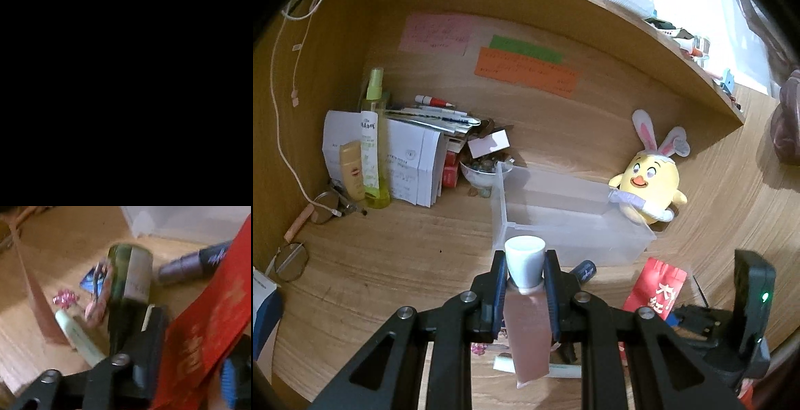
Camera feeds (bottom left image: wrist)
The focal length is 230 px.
Input: Compared with the dark green bottle @ (130, 279), is the point at (82, 306) farther from the camera?
Output: Yes
Input: quick q: the point at (134, 366) farther from cam than the pale green tube @ (77, 336)?
Output: No
Input: is the camera less than 24 cm away from the point at (81, 241)
Output: No
Input: If I'm looking through this camera, how far away is the purple tube @ (191, 264)? Answer in centimetres. Number only.
Output: 19.3
Input: I need to know if the point at (218, 225) is closer than 10 cm to the camera.
Output: No
Input: If I'm looking through this camera, how far away is the point at (146, 272)? Answer in centimetres. Number only.
Output: 19.4
